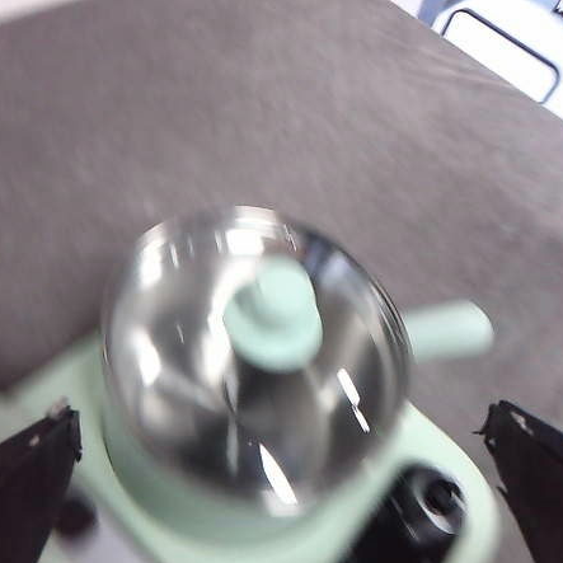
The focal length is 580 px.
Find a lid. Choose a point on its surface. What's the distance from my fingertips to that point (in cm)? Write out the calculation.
Where the fingertips would meet: pixel (289, 422), depth ≈ 12.3 cm
Lid: pixel (264, 347), depth ≈ 26.8 cm
Ahead = object depth - fingertip depth = 26.8 - 12.3 = 14.5 cm
Right of the fingertips ≈ -1.0 cm
Down from the fingertips ≈ 0.0 cm
Distance = √(ahead² + right² + down²) = √(14.5² + (-1.0)² + 0.0²) = 14.5 cm
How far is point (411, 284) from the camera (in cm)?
53.8
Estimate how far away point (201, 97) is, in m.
0.618
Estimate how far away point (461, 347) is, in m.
0.370
